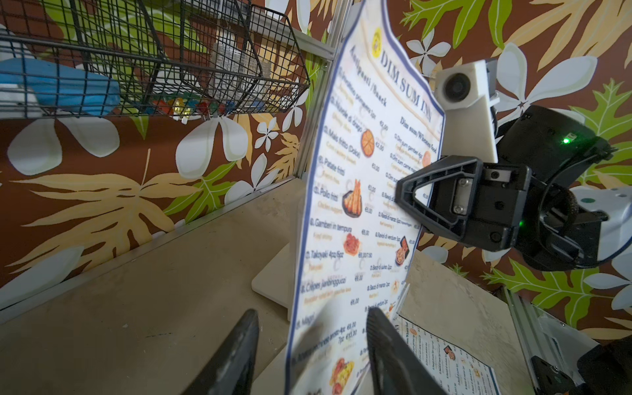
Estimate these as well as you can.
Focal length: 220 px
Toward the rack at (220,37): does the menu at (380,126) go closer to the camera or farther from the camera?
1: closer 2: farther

2

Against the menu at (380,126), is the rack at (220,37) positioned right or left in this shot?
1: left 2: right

1

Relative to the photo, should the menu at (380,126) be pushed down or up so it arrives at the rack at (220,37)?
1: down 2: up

2

